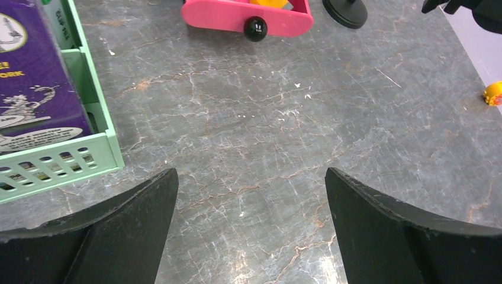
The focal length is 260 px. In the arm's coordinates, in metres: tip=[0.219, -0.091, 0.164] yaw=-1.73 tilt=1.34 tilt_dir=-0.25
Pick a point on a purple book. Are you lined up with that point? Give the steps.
Purple book: at (42, 113)
Going straight down, the gripper lands at: (202, 217)
Gap right in the image ≈ -0.125 m
Gap up in the image ≈ 0.039 m
Image right, in the arm's axes = (cos(yaw), sin(yaw)) = (cos(-1.73), sin(-1.73)) = (-0.159, -0.987)
Image up, in the arm's axes = (-sin(yaw), cos(yaw)) = (0.987, -0.159)
Move = gap right × image right + gap up × image up = -0.125 × (-0.159, -0.987) + 0.039 × (0.987, -0.159) = (0.058, 0.117) m
Target = tip + move = (0.219, -0.091) + (0.058, 0.117) = (0.277, 0.026) m
Length of the move = √(0.058² + 0.117²) = 0.131 m
Lined up (within 0.02 m)? 0.131 ≥ 0.02, so no
